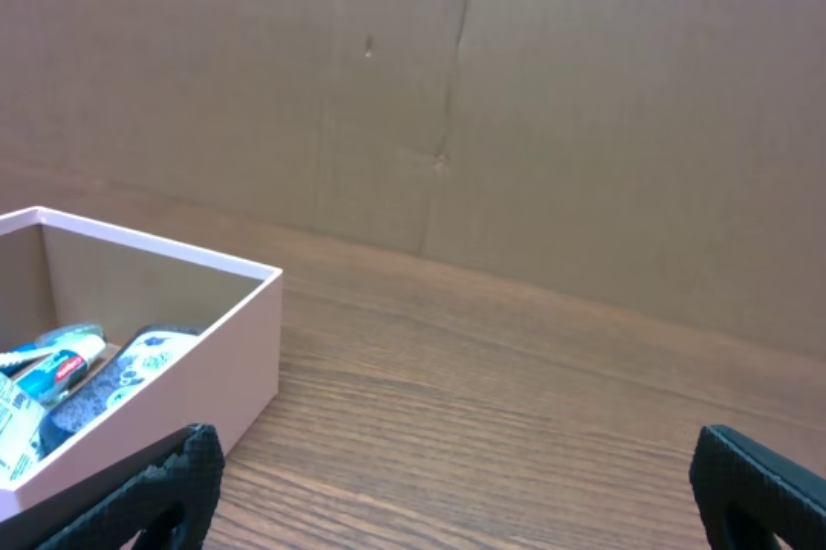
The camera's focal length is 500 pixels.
L/R of the container at (248, 344) w.r.t. gripper ... left
the container at (248, 344) distance along gripper axis (cm) ... 19.3
